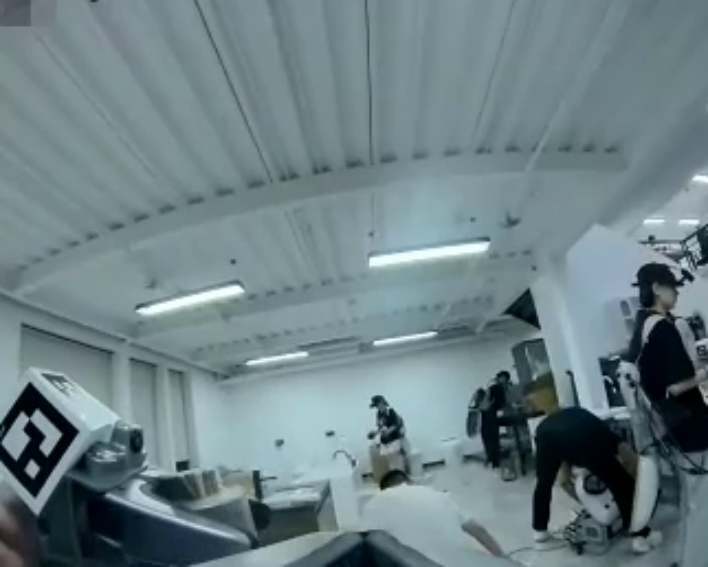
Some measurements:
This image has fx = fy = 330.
### How far away does point [273, 278] sit from the point where this was shot? Round it.
3.9 m

### Does point [429, 203] sit beyond the 7 m mark from the camera? (Y/N)
N

### Report the depth value at point [552, 392]. Round it.
4.3 m

### Determine the distance from point [458, 135] to point [348, 420]. Round it.
3.8 m

### Which is further into the scene, point [390, 267] or point [458, 135]?
point [390, 267]

### Need depth of point [346, 324] from the camera. Round it.
4.8 m

